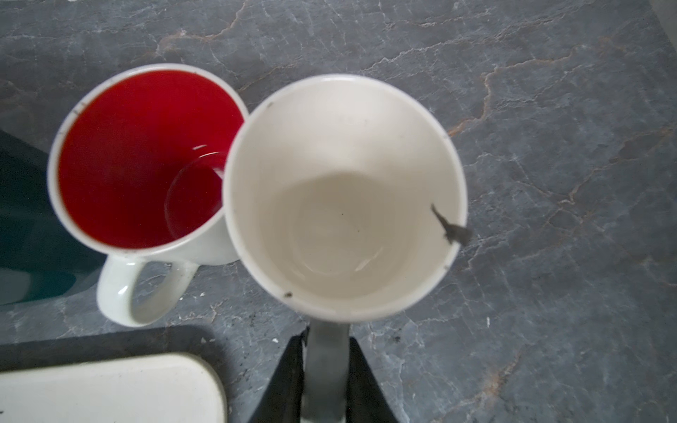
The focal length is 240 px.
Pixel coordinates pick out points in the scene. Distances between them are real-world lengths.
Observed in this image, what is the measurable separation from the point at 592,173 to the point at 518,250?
0.099 meters

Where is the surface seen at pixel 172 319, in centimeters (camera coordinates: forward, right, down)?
(16.0, -10.2, 6.8)

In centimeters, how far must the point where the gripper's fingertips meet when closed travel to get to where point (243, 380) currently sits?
9.3

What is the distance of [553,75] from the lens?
225 mm

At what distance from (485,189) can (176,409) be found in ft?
0.860

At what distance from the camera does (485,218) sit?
0.188 m

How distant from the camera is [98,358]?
15.3 cm

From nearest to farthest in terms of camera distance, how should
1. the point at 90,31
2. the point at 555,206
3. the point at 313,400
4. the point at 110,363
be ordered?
the point at 313,400
the point at 110,363
the point at 555,206
the point at 90,31

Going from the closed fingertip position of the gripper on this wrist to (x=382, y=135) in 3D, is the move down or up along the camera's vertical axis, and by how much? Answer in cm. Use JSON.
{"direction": "up", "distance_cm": 8.0}

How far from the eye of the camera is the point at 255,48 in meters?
0.217

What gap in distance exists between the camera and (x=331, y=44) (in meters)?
0.222

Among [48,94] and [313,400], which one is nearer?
[313,400]

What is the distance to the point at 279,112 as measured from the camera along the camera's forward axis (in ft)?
0.295

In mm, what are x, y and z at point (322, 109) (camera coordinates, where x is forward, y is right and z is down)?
(97, 0, -39)

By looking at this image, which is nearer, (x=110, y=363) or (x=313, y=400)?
(x=313, y=400)

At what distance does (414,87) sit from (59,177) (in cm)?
24.2

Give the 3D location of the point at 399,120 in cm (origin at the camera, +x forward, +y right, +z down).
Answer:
(9.3, 3.0, -3.4)

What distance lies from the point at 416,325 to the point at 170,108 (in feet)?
0.653

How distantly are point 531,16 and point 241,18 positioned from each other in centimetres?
29.0

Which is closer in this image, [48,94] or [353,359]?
[353,359]

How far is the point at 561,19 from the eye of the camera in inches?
9.55

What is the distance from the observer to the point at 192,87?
0.394ft

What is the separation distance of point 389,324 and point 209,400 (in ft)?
0.405

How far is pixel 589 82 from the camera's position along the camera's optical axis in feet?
0.736

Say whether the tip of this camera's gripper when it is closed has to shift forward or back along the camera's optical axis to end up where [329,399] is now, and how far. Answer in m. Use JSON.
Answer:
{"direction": "back", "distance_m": 0.022}

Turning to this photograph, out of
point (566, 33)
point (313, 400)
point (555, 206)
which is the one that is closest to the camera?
point (313, 400)

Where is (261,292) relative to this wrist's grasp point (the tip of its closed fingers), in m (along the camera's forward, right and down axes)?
(0.072, -0.042, 0.003)
